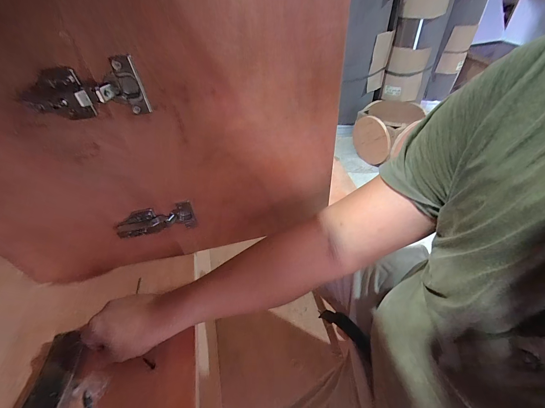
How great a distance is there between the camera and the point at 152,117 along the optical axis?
0.32 metres

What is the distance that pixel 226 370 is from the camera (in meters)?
0.67

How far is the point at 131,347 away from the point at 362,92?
5.633 feet

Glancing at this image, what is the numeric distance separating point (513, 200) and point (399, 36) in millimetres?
1621

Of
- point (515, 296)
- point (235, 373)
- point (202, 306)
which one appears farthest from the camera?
point (235, 373)

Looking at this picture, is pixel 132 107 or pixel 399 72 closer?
pixel 132 107

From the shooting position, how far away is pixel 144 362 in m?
0.37

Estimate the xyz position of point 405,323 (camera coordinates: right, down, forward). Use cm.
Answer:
(15.3, 13.8, 30.4)

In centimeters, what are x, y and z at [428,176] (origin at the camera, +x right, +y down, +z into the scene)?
(15.2, -2.7, 25.8)

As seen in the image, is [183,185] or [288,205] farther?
[288,205]

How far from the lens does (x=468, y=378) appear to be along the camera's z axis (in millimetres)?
223

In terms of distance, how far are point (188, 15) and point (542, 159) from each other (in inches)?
12.53

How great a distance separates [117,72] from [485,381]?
445mm

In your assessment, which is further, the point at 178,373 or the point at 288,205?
the point at 288,205

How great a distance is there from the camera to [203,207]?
43.8 centimetres

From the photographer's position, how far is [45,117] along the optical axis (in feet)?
0.98

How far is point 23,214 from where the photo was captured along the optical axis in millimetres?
380

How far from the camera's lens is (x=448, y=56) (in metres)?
1.70

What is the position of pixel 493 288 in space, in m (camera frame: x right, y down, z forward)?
(0.167, 0.064, 0.200)

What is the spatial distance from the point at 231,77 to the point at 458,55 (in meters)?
2.13

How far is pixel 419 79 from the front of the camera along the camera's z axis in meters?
1.62

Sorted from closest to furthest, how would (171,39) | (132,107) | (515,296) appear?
(515,296)
(171,39)
(132,107)

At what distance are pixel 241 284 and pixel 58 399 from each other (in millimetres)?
277
